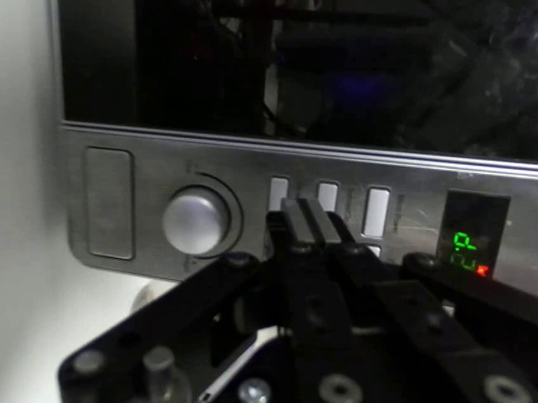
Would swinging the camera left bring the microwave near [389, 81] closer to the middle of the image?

No

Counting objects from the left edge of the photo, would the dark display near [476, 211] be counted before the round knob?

No

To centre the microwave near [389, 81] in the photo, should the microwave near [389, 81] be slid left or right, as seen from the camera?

Left

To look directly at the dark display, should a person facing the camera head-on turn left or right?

Left

